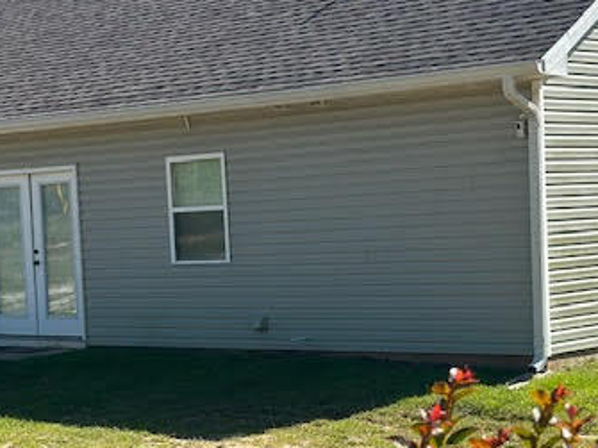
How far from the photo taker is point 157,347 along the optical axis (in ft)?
46.6

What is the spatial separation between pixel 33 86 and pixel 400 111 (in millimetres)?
5037

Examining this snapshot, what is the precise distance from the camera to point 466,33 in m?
12.0

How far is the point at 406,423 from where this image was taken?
9610 millimetres

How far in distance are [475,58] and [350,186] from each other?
1.89 meters

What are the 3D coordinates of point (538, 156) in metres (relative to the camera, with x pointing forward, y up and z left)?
(11.42, 0.58, -2.06)

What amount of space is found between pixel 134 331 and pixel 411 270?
3.60 meters

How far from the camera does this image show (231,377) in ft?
39.2

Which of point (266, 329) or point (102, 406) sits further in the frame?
point (266, 329)

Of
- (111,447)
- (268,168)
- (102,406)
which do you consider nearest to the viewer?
(111,447)

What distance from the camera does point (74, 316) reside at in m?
15.0

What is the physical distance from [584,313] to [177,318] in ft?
14.4

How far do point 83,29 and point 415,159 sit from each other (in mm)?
6148

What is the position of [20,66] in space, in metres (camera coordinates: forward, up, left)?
(16.11, 1.92, 3.40)

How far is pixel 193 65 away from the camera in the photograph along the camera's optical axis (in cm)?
1393

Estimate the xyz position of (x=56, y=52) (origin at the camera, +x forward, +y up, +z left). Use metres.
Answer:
(16.10, 2.09, 2.96)

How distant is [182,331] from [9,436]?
4.61 meters

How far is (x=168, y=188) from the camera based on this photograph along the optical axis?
45.6ft

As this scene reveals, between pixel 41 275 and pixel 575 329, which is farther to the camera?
pixel 41 275

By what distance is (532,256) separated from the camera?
11535mm

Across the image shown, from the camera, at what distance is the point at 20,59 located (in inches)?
645

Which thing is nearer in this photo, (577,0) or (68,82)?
(577,0)

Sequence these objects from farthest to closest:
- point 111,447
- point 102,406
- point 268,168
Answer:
point 268,168, point 102,406, point 111,447
